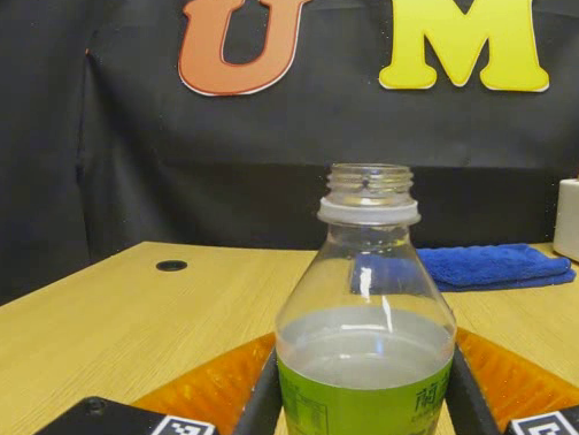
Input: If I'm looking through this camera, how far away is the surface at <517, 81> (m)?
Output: 0.532
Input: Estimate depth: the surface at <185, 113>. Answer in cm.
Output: 68.8
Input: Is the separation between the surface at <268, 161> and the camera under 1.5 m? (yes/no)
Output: Yes
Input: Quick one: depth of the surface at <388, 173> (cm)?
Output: 10.3
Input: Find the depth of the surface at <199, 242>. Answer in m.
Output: 0.729
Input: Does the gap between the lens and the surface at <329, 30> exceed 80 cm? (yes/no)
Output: No
